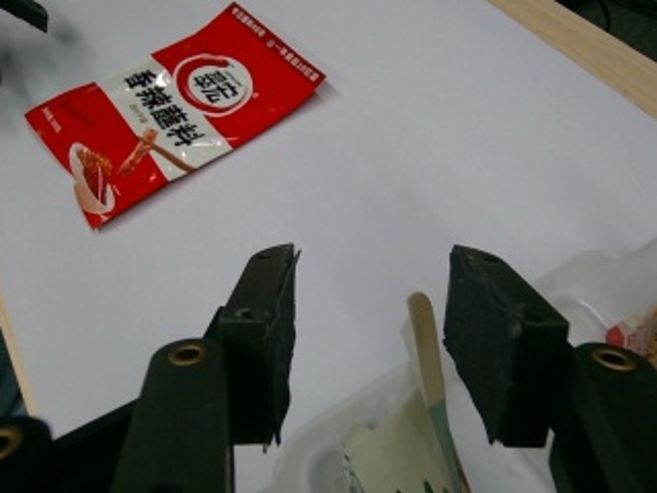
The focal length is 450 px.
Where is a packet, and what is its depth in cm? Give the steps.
Position in the image: (134, 130)
Edge pixels: (66, 167), (283, 43)
Apparent size = sqrt((283 - 66)**2 + (167 - 43)**2) = 250 px
Real size ~ 21.9 cm
Distance from the camera = focal length * real size / apparent size = 450 * 21.9 / 250 = 39.4 cm
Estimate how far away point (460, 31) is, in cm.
42.9
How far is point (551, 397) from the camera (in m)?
0.073
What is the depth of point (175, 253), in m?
0.327
